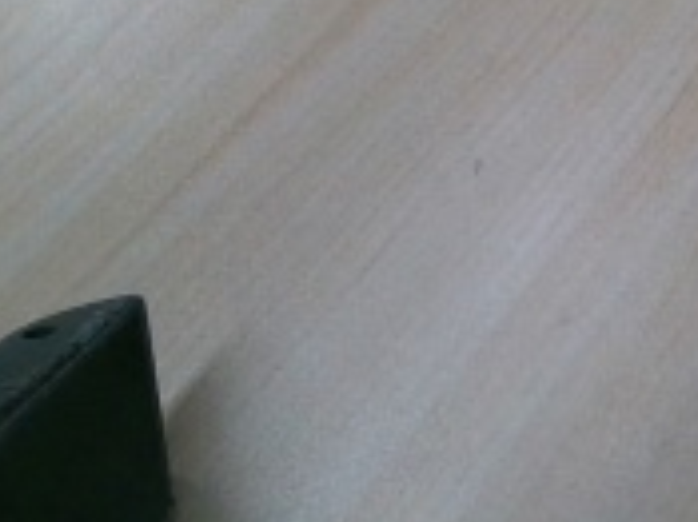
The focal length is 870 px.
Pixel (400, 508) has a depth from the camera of 96 millimeters.
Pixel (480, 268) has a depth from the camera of 108 millimeters.
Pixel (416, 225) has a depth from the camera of 113 millimeters.
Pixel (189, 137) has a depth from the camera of 124 millimeters.
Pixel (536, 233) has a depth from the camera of 109 millimeters.
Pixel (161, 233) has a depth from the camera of 118 millimeters.
